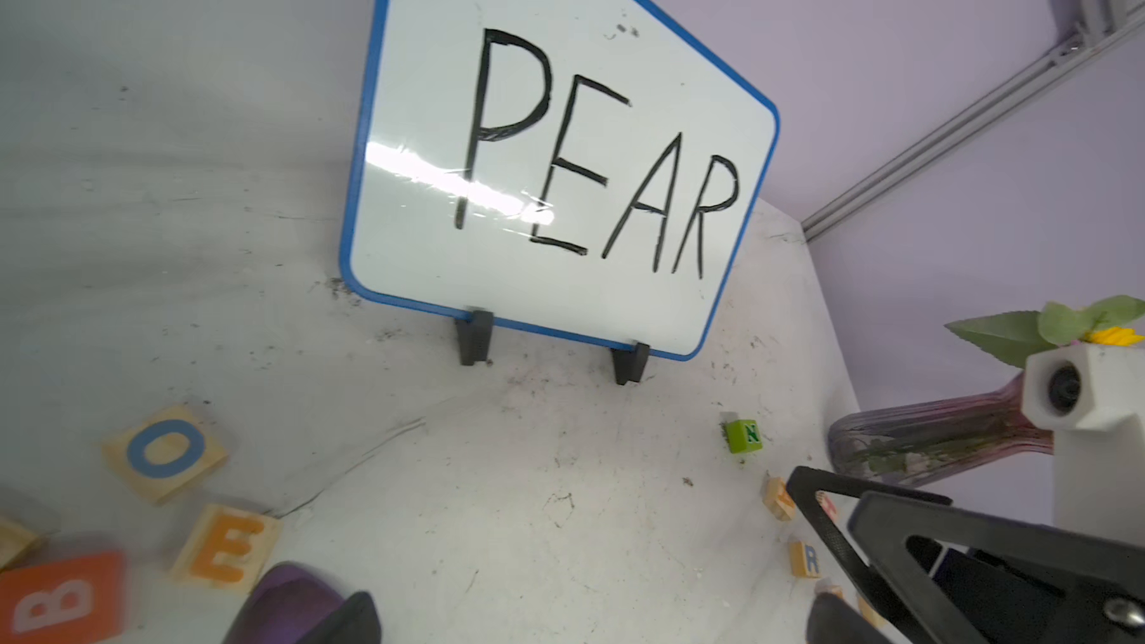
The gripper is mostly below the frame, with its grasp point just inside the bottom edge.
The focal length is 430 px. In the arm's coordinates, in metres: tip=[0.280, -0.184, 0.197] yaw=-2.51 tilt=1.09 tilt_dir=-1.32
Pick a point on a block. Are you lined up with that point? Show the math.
Block: pixel (167, 453)
Spot straight below the gripper: (398, 621)
Error right in the image ≈ -0.112 m
Error up in the image ≈ 0.059 m
Image right, in the arm's axes = (cos(yaw), sin(yaw)) = (cos(-2.51), sin(-2.51)) = (-0.807, -0.590)
Image up, in the arm's axes = (-sin(yaw), cos(yaw)) = (0.590, -0.807)
Move = error right × image right + error up × image up = -0.112 × (-0.807, -0.590) + 0.059 × (0.590, -0.807) = (0.125, 0.018) m
Target = tip + move = (0.280, -0.184) + (0.125, 0.018) = (0.405, -0.166) m
Length of the move = √(0.125² + 0.018²) = 0.126 m
Lined up (within 0.02 m)? 0.126 ≥ 0.02, so no
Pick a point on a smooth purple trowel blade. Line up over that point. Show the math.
Smooth purple trowel blade: pixel (289, 601)
Spot straight below the gripper: (398, 621)
Error right in the image ≈ -0.051 m
Error up in the image ≈ 0.008 m
Image right, in the arm's axes = (cos(yaw), sin(yaw)) = (cos(-2.51), sin(-2.51)) = (-0.807, -0.590)
Image up, in the arm's axes = (-sin(yaw), cos(yaw)) = (0.590, -0.807)
Move = error right × image right + error up × image up = -0.051 × (-0.807, -0.590) + 0.008 × (0.590, -0.807) = (0.046, 0.024) m
Target = tip + move = (0.280, -0.184) + (0.046, 0.024) = (0.326, -0.160) m
Length of the move = √(0.046² + 0.024²) = 0.052 m
Lined up before moving (within 0.02 m)? 0.052 ≥ 0.02, so no
